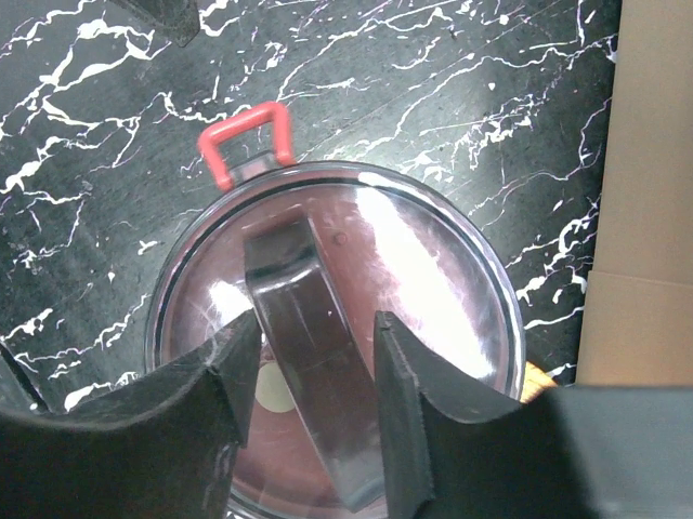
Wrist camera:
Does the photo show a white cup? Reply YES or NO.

NO

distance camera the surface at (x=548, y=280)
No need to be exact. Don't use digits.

thirty-six centimetres

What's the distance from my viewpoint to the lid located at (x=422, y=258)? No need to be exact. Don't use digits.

seventeen centimetres

